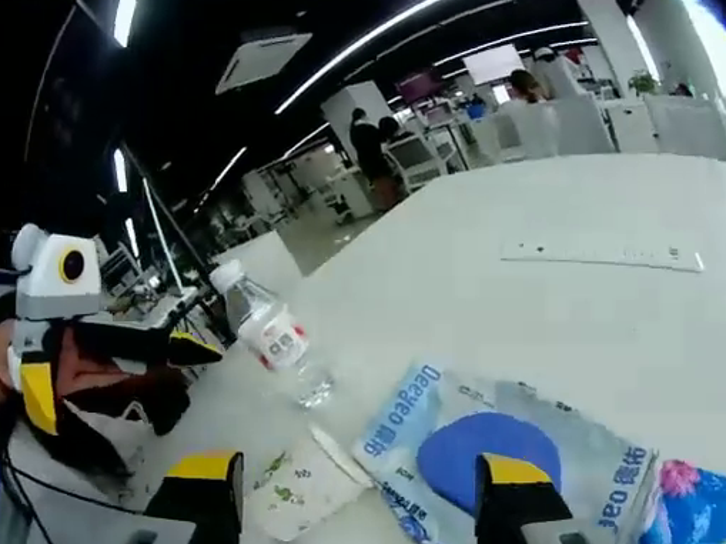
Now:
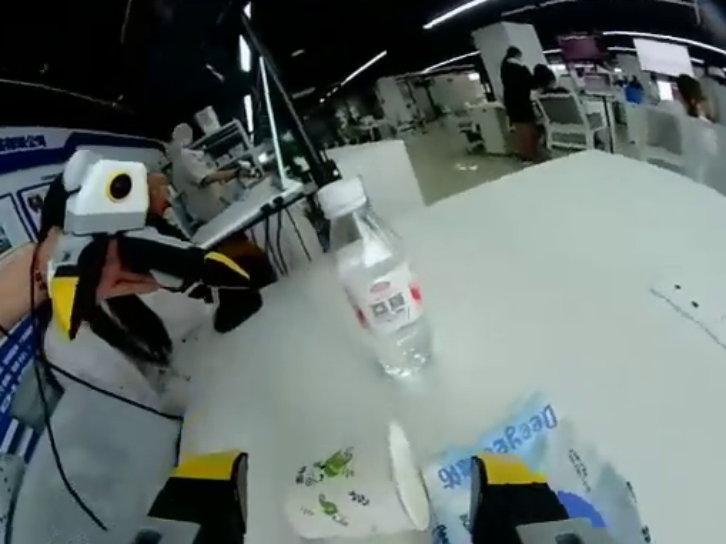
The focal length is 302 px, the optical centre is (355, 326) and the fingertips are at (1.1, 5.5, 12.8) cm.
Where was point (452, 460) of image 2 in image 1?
[371, 434]
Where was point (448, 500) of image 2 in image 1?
[382, 464]
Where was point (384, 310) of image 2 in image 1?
[278, 349]
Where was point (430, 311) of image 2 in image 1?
[324, 352]
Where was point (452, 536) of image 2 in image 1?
[397, 488]
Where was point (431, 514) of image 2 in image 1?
[371, 478]
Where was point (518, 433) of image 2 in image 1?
[410, 393]
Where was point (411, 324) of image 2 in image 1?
[304, 355]
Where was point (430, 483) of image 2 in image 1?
[361, 458]
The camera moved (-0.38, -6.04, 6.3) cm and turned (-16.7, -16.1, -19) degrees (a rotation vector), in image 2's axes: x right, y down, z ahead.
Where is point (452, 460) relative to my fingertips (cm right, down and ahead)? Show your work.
In image 1: (371, 434)
Lens distortion: too large to triangulate
Estimated depth ≈ 17.9 cm
Right of the camera ≈ 6.5 cm
Down from the camera ≈ 8.9 cm
Offset = (right, down, depth) − fingertips = (6.5, 8.9, 17.9) − (1.1, 5.5, 12.8) = (5.4, 3.4, 5.1) cm
Is that point where the fingertips would close? no
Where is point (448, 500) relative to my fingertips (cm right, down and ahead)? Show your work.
In image 1: (382, 464)
Lens distortion: too large to triangulate
Estimated depth ≈ 16.5 cm
Right of the camera ≈ 6.0 cm
Down from the camera ≈ 11.2 cm
Offset = (right, down, depth) − fingertips = (6.0, 11.2, 16.5) − (1.1, 5.5, 12.8) = (4.9, 5.7, 3.7) cm
Is that point where the fingertips would close? no
